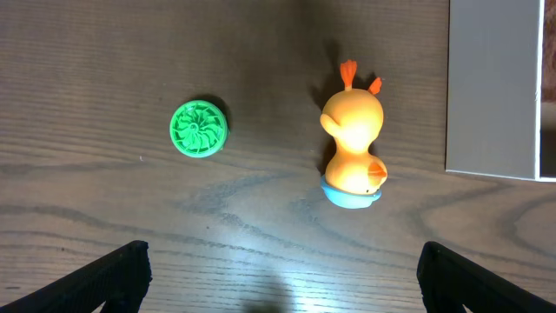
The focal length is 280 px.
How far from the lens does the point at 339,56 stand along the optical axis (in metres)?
0.280

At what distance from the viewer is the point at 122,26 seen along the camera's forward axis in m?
0.277

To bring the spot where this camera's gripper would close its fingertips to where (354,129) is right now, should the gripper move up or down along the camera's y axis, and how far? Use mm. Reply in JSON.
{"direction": "up", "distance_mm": 56}

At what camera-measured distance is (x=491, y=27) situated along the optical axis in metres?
0.230

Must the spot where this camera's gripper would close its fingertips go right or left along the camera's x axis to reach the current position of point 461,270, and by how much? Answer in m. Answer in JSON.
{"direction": "right", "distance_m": 0.049}

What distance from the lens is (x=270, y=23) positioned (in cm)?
27.9

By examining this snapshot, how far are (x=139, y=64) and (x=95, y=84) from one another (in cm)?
4.8

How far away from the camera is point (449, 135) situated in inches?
11.00

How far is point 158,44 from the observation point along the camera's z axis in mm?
278

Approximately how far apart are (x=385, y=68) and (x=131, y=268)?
10.82 inches

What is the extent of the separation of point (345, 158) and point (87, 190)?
0.253 meters

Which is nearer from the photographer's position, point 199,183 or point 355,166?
point 355,166

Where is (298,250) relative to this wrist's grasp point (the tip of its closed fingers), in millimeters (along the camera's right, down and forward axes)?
(19, 60, 187)

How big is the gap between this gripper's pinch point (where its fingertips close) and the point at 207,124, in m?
0.184

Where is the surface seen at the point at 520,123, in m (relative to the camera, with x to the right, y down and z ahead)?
(0.175, -0.024, 0.203)

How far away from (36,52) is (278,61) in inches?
9.45

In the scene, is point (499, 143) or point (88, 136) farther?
point (88, 136)

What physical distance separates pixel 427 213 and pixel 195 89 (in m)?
0.263

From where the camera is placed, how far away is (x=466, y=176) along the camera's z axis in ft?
0.924

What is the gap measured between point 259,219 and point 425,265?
204mm

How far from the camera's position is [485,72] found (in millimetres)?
236

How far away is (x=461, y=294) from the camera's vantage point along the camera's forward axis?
73 millimetres

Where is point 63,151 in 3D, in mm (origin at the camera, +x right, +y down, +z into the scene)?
(-217, -5, 279)

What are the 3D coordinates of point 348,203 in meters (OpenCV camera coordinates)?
(0.058, 0.039, 0.240)

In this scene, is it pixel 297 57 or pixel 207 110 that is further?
pixel 297 57
